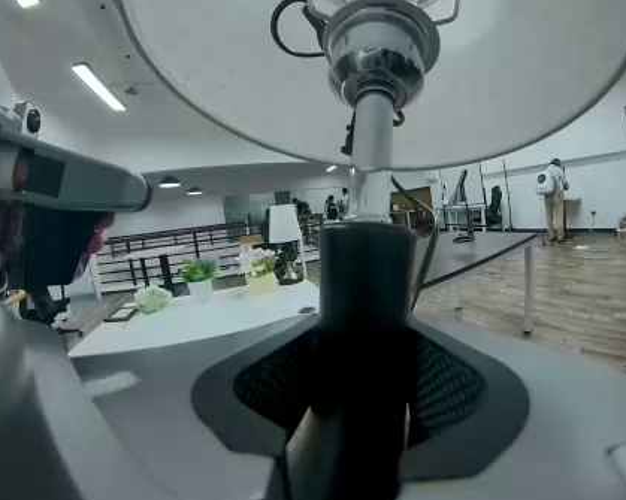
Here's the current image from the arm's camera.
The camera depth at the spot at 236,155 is 4.0 m.
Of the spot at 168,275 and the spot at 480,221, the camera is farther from the spot at 480,221.
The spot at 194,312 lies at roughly 0.8 m from the camera.
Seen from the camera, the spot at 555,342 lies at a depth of 0.9 m.
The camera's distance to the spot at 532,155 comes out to 2.8 m.
